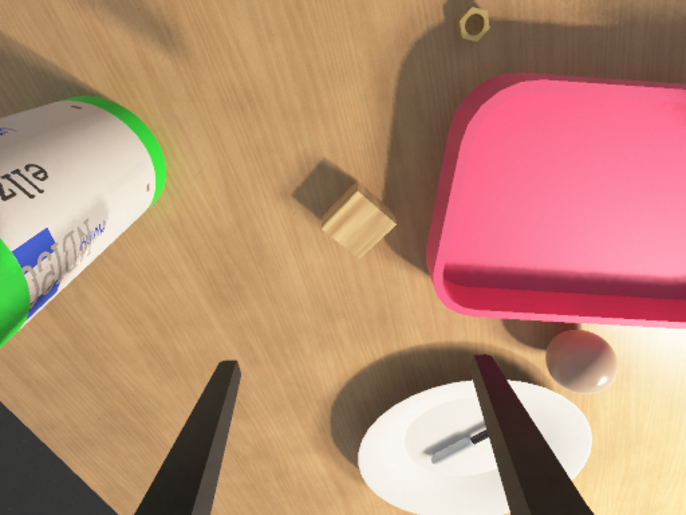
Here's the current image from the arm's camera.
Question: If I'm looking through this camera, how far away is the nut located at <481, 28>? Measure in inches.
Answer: 7.5 in.

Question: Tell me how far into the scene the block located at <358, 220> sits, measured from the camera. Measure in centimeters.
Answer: 22.9 cm.

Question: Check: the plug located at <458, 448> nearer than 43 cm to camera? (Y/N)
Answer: Y.

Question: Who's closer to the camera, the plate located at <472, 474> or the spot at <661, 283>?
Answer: The spot at <661, 283>.

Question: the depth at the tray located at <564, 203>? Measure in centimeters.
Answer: 23.6 cm.

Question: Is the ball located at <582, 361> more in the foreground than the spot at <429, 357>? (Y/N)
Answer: Y.

